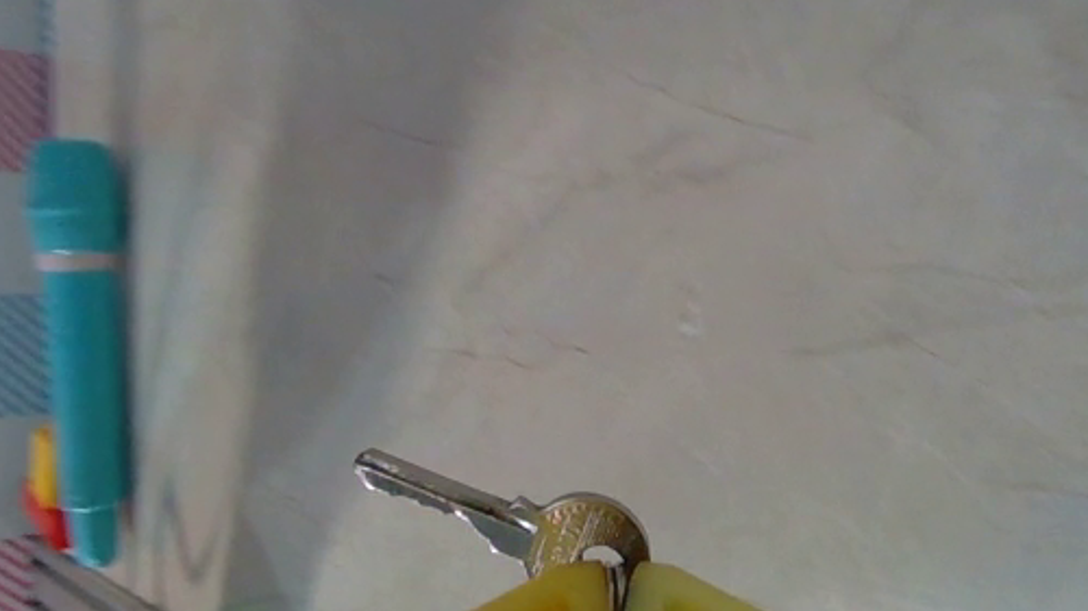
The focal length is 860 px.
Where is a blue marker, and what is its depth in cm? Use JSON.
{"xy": [75, 185], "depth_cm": 44.7}
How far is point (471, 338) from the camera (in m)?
0.277
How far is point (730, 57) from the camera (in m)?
0.210
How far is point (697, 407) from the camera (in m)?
0.219
